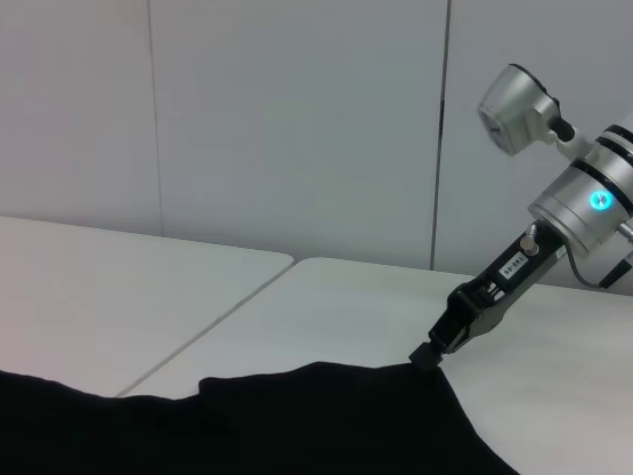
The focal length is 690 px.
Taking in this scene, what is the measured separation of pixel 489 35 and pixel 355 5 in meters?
0.148

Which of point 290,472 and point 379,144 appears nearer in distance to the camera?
point 290,472

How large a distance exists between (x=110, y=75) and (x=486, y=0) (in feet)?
1.522

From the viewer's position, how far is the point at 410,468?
0.433 meters

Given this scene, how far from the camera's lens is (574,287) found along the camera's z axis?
0.775 metres

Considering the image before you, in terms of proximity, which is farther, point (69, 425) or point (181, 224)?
point (181, 224)

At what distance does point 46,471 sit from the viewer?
0.431 meters

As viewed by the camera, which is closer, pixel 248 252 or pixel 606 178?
pixel 606 178

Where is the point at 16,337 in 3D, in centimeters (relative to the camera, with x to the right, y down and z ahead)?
(-26.7, 8.9, 62.1)

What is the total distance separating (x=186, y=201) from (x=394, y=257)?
0.917 feet

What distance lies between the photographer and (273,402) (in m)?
0.513

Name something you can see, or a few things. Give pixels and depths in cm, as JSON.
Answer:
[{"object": "pale panelled wall", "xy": [293, 104], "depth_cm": 81.7}, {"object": "shirt", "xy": [293, 435], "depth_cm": 46.8}]

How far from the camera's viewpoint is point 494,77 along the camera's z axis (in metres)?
0.738

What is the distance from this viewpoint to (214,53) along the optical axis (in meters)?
0.826

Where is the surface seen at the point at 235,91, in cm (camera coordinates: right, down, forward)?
(-9.7, -17.5, 83.4)

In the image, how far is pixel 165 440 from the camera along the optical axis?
18.05 inches

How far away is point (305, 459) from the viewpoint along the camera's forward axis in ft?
1.441

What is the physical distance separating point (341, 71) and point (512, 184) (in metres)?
0.228
